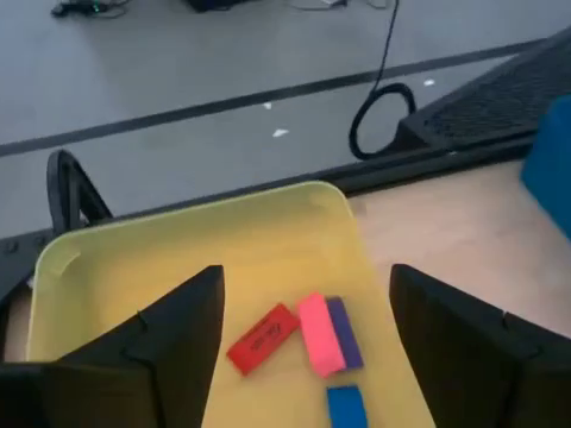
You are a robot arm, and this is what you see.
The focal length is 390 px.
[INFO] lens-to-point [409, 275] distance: 9.8 cm
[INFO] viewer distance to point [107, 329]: 25.1 cm
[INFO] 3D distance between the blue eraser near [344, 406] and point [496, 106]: 75.6 cm
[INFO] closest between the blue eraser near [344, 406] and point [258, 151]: the blue eraser near [344, 406]
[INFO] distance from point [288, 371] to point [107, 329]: 12.3 cm
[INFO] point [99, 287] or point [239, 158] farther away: point [239, 158]
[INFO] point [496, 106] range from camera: 78.2 cm
